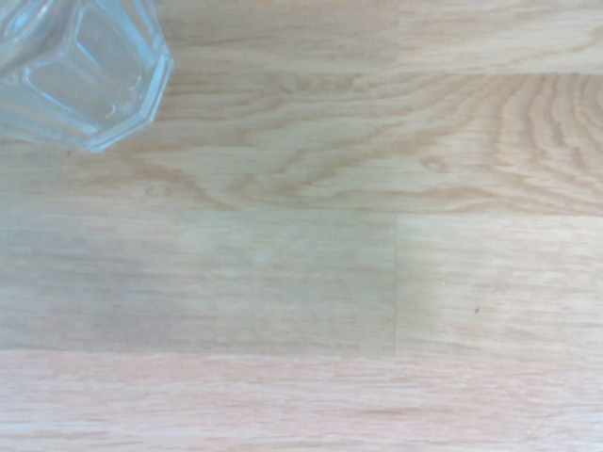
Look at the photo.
Input: Where along the depth axis is the spot at pixel [24, 177], counting from the camera?
A. 16.6 in B. 33.8 in C. 8.2 in
Output: C
Input: Is the spot at pixel [225, 158] less than 4 in away from where the picture was taken?
A. No B. Yes
Output: A
Input: How far off is the spot at pixel [285, 135] from whoever took this picture?
A. 8.2 in B. 5.5 in
Output: A
Input: How much distance separates the camera from the spot at pixel [177, 194]?
A. 8.1 in B. 4.9 in C. 13.4 in D. 3.0 in
Output: A
Input: Is it more than 4 in from the camera to the spot at pixel [129, 375]?
A. Yes B. No
Output: A
Input: depth of the spot at pixel [399, 250]
A. 5.0 in B. 8.1 in
Output: B
Input: Tell me the distance between the camera and the spot at pixel [285, 153].
A. 8.1 in B. 2.5 in C. 4.5 in D. 1.4 in
Output: A
Input: Determine the distance from the spot at pixel [225, 158] to the spot at pixel [285, 135].
Output: 0.9 in
